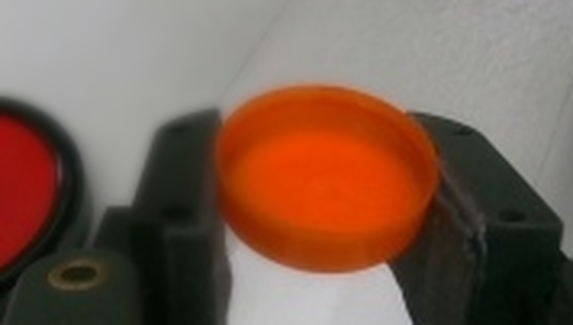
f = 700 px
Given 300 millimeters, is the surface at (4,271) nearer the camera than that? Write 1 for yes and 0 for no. 1
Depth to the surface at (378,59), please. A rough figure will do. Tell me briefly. 222 millimeters.
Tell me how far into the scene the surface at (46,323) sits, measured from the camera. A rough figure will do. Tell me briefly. Depth: 65 millimeters.
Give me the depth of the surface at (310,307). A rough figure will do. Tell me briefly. Its depth is about 169 millimeters.
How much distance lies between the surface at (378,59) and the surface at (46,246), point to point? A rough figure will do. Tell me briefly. Straight line: 115 millimeters.
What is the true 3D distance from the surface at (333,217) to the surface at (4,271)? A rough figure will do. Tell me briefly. 114 millimeters or so.
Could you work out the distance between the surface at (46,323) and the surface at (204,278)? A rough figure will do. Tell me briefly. About 17 millimeters, straight-line.
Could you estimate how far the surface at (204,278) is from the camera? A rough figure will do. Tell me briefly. 73 millimeters, roughly.
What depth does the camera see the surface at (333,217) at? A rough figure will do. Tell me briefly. I'd say 72 millimeters.
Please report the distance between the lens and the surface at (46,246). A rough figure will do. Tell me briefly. About 164 millimeters.
